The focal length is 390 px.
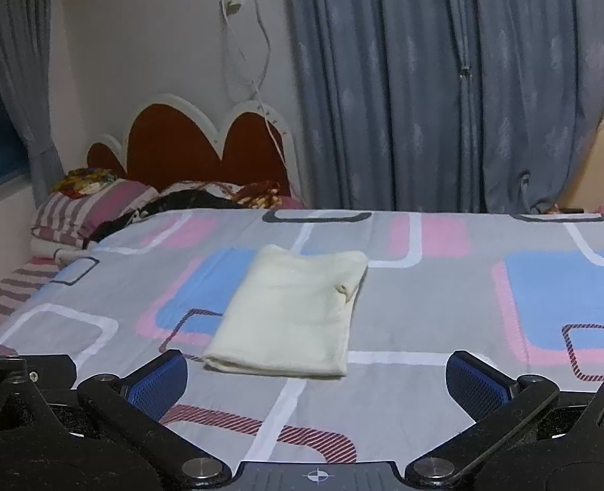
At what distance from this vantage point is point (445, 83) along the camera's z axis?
1.39 meters

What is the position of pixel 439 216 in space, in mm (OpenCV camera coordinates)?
(284, -61, 777)

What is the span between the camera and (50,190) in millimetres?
1781

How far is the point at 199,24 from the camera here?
161.1 centimetres

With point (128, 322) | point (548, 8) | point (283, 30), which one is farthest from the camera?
point (283, 30)

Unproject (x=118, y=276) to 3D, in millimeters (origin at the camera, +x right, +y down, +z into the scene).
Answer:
(-354, 57, 697)

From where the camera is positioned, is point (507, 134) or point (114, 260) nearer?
point (114, 260)

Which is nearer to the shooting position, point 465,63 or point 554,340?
point 554,340

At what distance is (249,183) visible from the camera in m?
1.79

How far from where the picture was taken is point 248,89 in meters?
1.69

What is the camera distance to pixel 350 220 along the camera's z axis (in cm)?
82.2

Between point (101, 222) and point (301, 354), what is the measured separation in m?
1.37

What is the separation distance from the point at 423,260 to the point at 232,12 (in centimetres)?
151.6

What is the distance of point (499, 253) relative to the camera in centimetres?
61.0

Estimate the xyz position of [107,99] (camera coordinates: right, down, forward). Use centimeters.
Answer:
(-108.5, -81.6, 189.7)

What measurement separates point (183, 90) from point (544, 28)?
1.63m

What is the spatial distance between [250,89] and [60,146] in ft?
3.81

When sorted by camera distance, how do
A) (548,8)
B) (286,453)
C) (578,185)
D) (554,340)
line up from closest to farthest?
(286,453), (554,340), (548,8), (578,185)

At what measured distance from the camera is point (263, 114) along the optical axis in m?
1.68

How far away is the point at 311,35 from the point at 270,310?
4.277 feet

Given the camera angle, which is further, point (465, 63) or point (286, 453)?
point (465, 63)

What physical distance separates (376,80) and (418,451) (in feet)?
4.56

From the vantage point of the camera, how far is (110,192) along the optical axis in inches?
64.23
